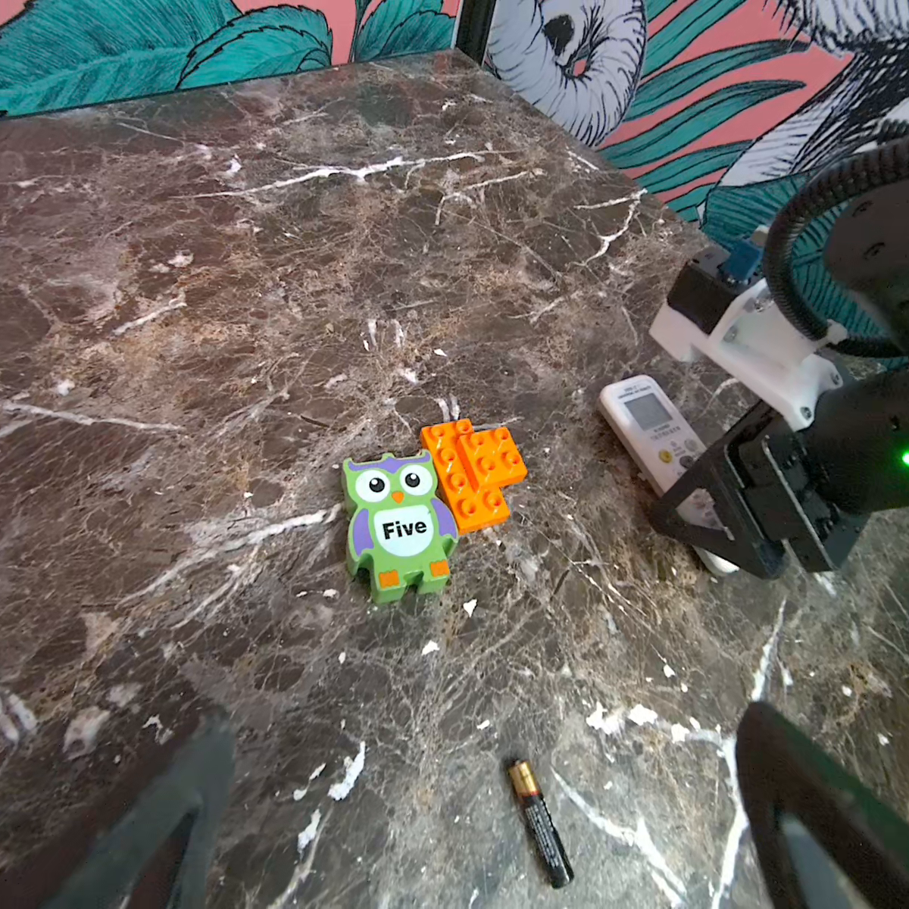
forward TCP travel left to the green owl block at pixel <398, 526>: 14.9 centimeters
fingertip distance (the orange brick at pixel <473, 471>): 19.4 centimeters
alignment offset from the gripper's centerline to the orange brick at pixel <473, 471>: 0.1 centimeters left; 5.5 centimeters down
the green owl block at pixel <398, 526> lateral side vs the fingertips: left
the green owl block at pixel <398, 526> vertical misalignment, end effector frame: 6.4 centimeters down
